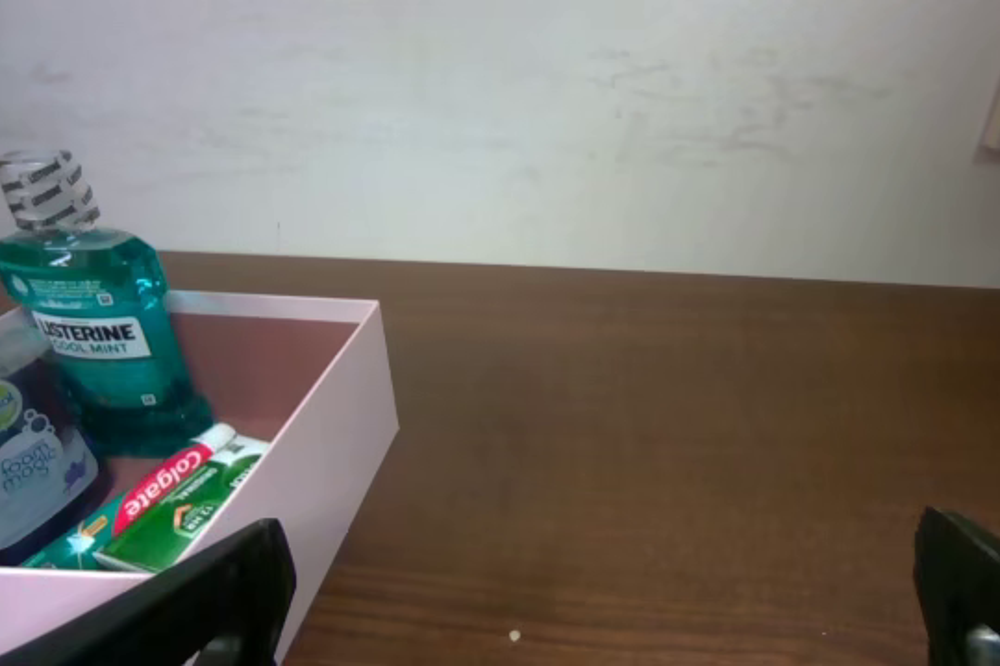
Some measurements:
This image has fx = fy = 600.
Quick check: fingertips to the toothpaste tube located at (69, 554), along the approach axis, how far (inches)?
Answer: 5.1 in
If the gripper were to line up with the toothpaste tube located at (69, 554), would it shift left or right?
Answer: Left
